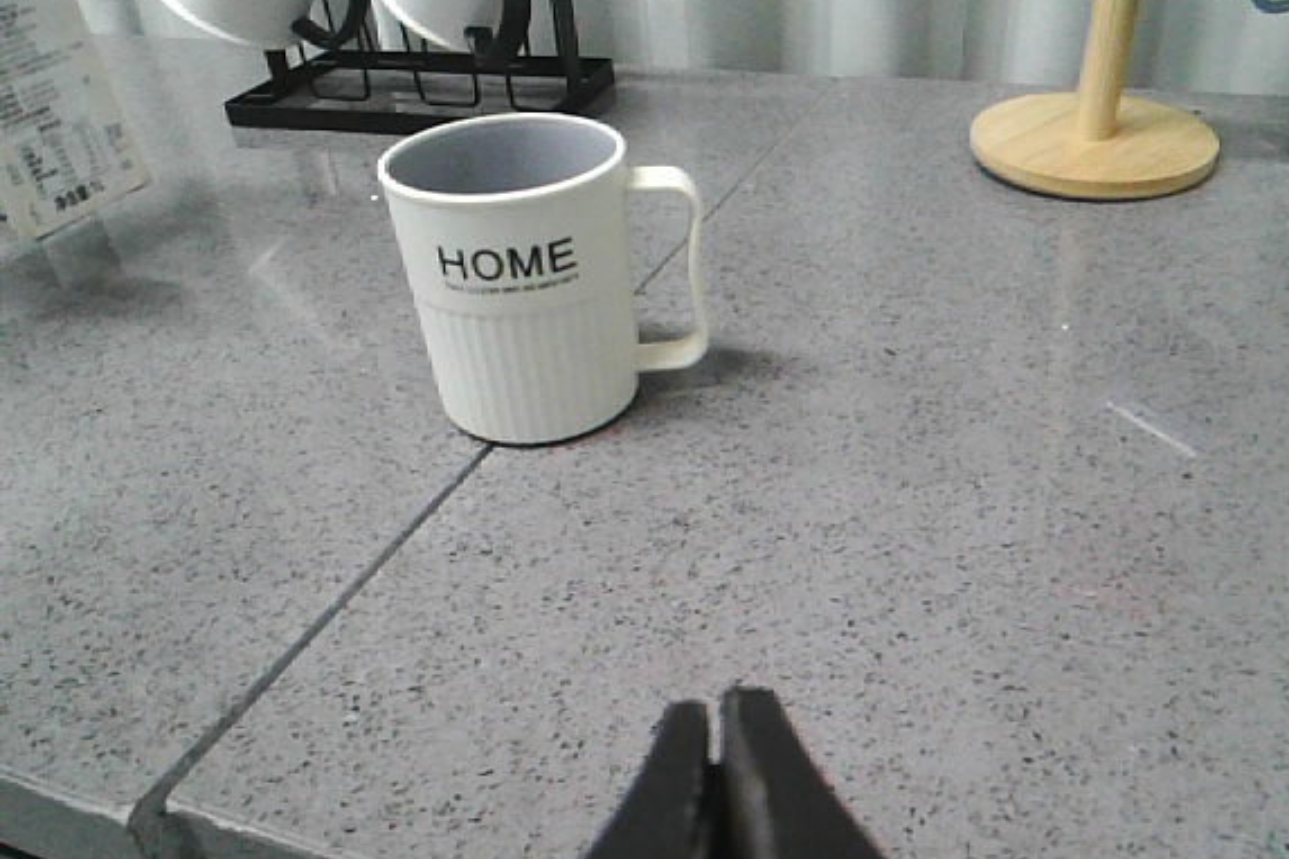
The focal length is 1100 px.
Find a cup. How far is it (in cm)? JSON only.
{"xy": [507, 203], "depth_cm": 34.4}
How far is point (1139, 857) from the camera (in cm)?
25.5
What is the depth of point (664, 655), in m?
0.314
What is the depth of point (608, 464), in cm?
39.2
